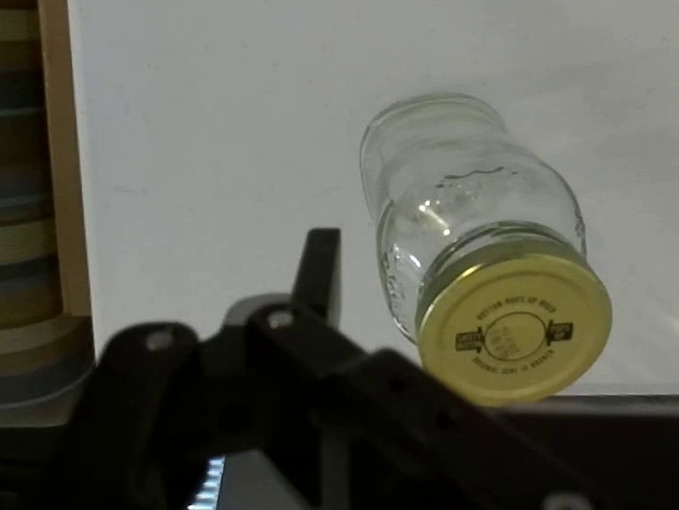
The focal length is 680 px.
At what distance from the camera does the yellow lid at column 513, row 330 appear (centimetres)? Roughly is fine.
22 centimetres from the camera.

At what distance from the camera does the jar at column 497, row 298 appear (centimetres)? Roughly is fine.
22 centimetres from the camera.

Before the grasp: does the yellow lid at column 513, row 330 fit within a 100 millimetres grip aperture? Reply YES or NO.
YES

